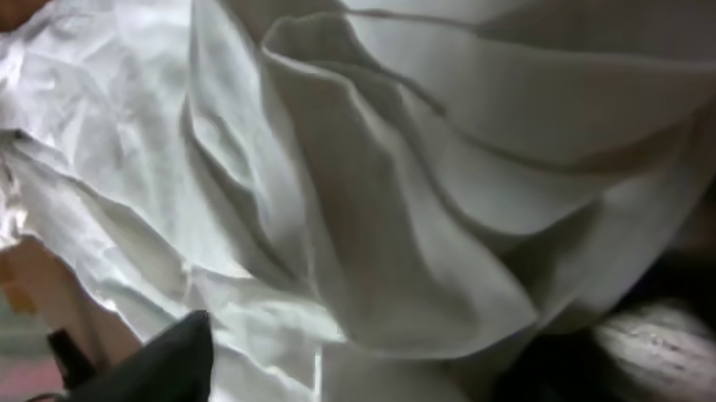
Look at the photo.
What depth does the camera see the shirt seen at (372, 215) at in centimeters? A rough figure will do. 9 cm
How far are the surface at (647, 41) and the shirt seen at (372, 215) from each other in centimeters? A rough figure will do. 5 cm
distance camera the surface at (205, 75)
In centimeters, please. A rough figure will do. 10 cm
